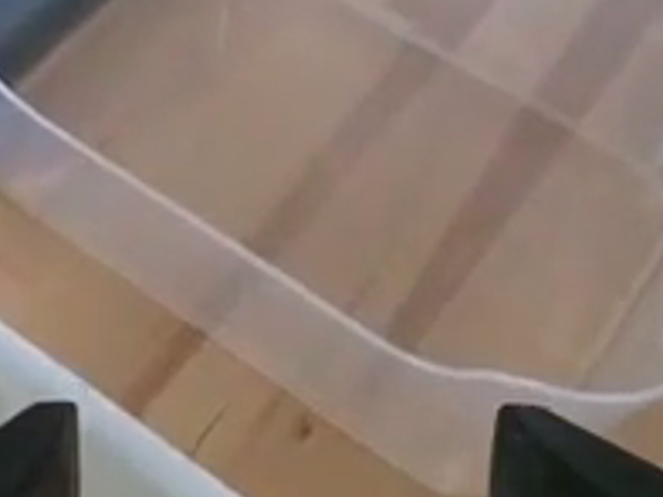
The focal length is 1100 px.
From the camera's point of view, which is nearer: the surface at <167, 275> or the surface at <505, 8>?
Answer:
surface at <167, 275>
From the camera's point of view, which is nearer: the surface at <218, 18> or the surface at <539, 393>?
Answer:
surface at <539, 393>
From the camera's point of view, which is nearer: the surface at <383, 397> or the surface at <505, 180>?
Answer:
surface at <383, 397>
Range to the surface at <353, 485>? I need it in m. Number only.
Answer:
0.268
Distance of the surface at <505, 8> relative to the surface at <218, 18>? I need it in m. Number only.
Answer:
0.091
Give the 3D distance separating the surface at <505, 180> and the surface at <383, 397>. I need it in m. Number only.
Answer:
0.098
Based on this photo, what's the distance between the surface at <167, 275> and the surface at <353, 485>? I need it in m. Number only.
Answer:
0.068
